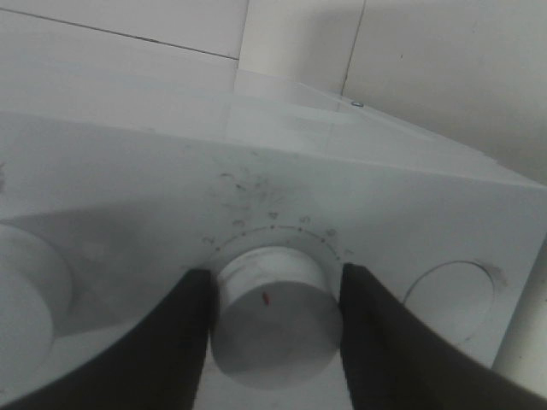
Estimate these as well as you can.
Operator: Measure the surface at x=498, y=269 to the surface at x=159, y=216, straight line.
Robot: 111 mm
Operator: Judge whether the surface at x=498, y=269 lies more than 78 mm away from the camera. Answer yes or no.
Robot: Yes
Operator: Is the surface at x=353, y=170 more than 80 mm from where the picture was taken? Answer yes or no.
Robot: Yes
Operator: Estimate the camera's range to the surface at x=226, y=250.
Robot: 121 mm
